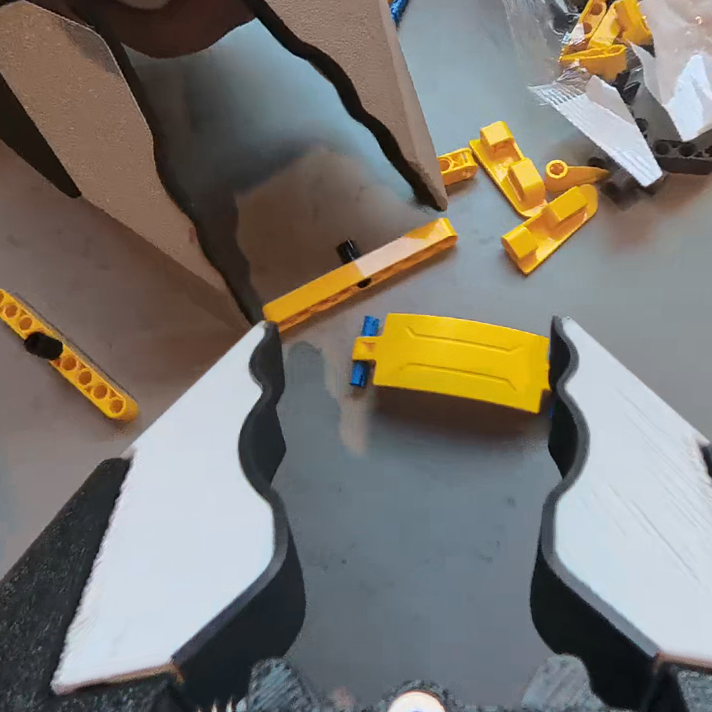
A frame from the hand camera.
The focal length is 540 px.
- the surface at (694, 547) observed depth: 6.8 centimeters
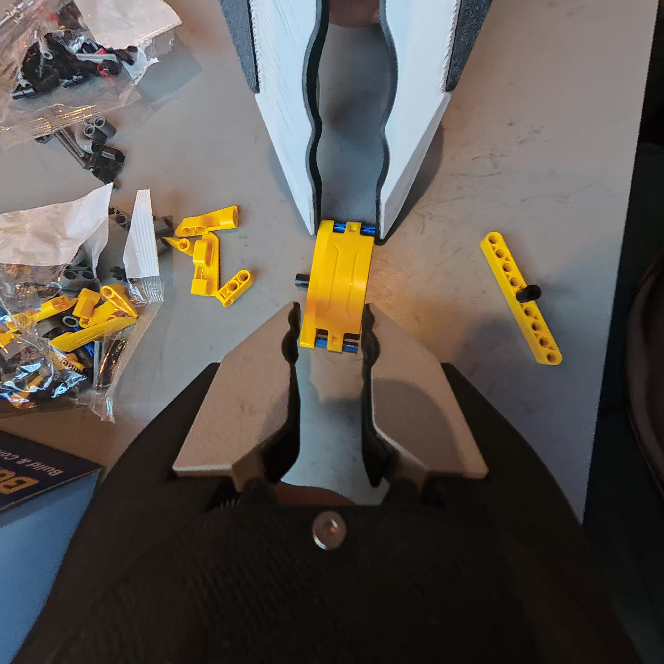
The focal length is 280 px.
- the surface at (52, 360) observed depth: 15.0 centimeters
